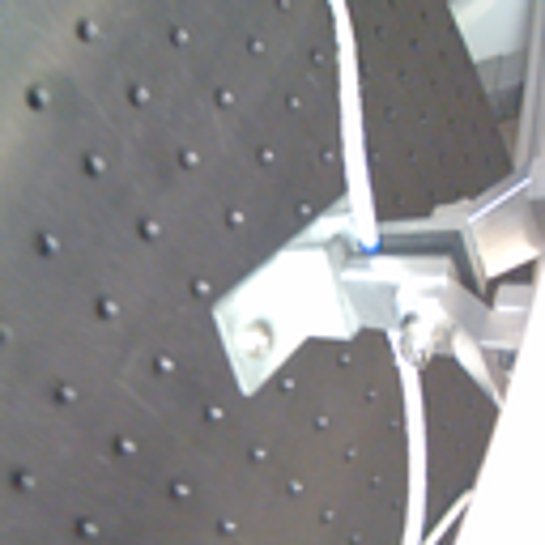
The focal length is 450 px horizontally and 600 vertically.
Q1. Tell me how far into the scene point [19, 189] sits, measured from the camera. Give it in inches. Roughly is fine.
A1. 5 inches

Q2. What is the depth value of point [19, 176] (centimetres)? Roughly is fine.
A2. 12 centimetres

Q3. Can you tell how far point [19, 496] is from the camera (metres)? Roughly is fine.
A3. 0.12 metres

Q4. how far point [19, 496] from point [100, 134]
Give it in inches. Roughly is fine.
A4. 4 inches

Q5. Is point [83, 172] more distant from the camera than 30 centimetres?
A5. no

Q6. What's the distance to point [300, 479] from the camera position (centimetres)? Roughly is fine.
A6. 19 centimetres

